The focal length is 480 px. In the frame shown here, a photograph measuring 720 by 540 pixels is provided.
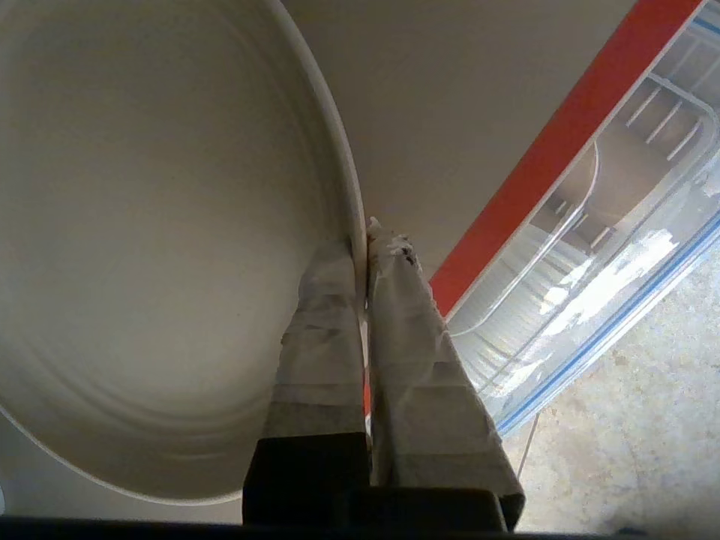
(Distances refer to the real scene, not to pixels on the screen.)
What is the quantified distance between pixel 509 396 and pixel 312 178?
0.259 m

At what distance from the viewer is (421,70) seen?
0.407 feet

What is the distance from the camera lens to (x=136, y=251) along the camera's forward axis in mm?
186

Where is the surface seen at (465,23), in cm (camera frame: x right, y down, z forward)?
(2.5, -5.8, 11.7)

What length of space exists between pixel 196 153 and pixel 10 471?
294 mm

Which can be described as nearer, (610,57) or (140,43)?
(610,57)

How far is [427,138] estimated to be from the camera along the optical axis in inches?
5.02

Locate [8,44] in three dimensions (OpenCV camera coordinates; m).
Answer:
(-0.129, -0.083, 0.166)

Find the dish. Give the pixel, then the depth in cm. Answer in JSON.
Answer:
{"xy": [101, 247], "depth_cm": 19.1}

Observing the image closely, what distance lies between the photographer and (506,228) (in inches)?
4.80

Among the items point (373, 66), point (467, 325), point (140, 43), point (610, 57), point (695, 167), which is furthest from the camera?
point (467, 325)

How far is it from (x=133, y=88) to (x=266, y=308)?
0.090 meters

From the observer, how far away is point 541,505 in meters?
0.693

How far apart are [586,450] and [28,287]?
0.664 m

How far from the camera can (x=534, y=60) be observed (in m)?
0.112

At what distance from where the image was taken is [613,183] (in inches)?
11.97

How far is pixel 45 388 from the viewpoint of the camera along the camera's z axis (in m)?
0.191

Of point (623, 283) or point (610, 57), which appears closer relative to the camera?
point (610, 57)
